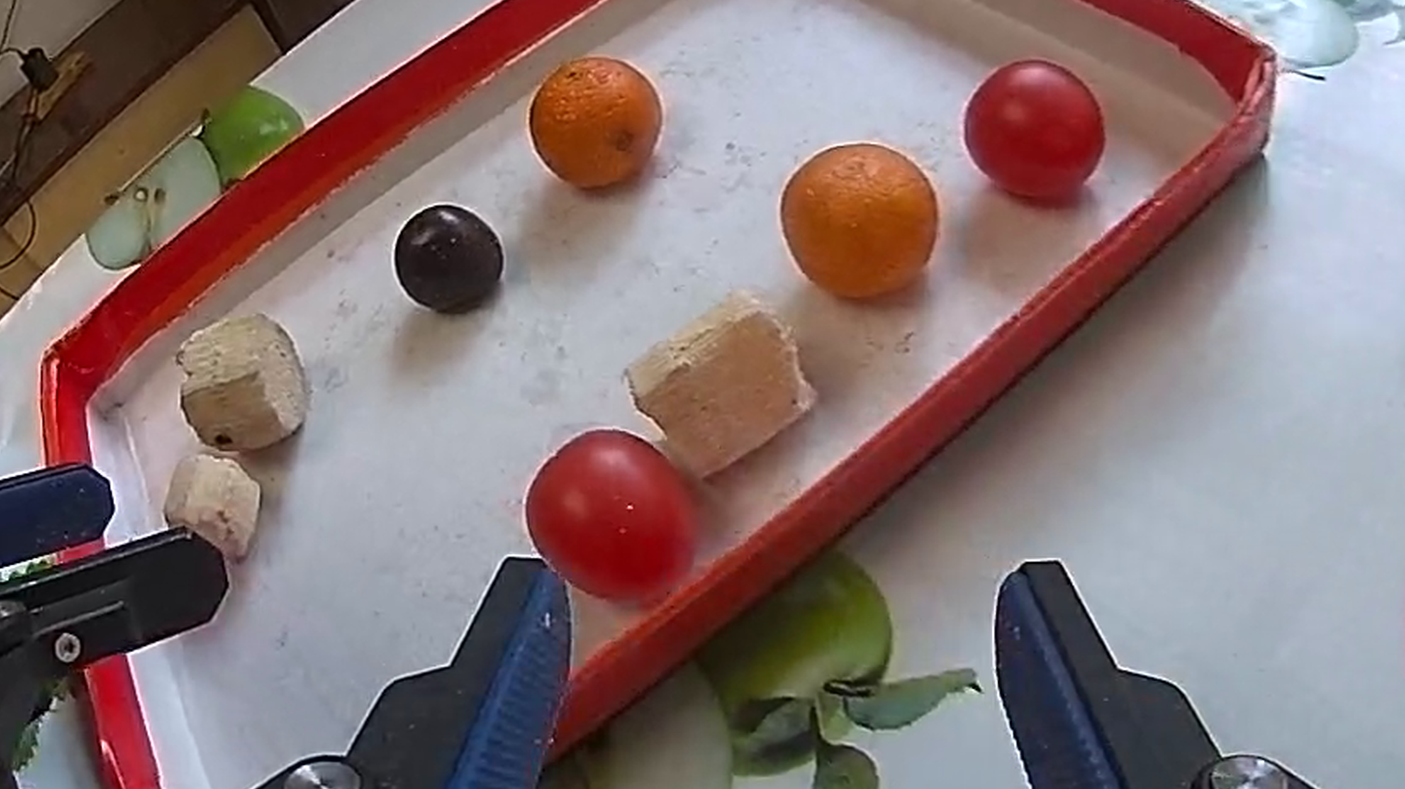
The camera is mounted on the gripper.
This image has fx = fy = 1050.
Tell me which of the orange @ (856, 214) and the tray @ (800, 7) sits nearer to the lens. orange
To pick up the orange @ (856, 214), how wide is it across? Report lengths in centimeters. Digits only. 3.4
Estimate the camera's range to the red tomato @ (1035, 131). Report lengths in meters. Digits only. 0.227
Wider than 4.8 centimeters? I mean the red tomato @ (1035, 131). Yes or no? no
